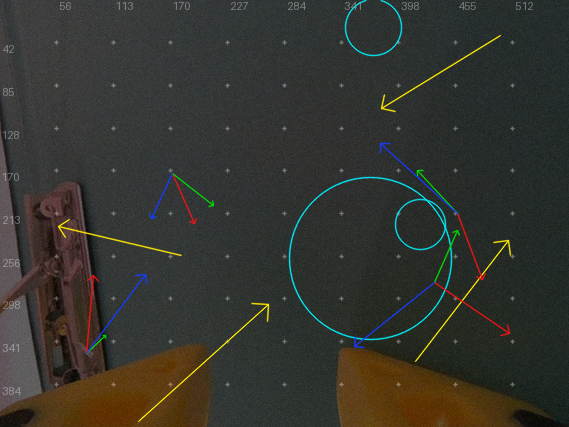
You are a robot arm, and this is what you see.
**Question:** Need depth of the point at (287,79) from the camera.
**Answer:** The camera is 98 mm from the point at (287,79).

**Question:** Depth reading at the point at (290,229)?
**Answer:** 101 mm.

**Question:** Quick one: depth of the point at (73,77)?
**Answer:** Estimated at 163 mm.

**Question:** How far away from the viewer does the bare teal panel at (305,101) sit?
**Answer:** It's about 95 mm away.

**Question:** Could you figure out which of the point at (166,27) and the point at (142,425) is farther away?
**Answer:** Looks like the point at (166,27).

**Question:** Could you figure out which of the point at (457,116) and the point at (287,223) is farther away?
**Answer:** The point at (287,223), it's more distant.

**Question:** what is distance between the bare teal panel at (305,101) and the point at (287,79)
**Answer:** About 8 mm, straight-line.

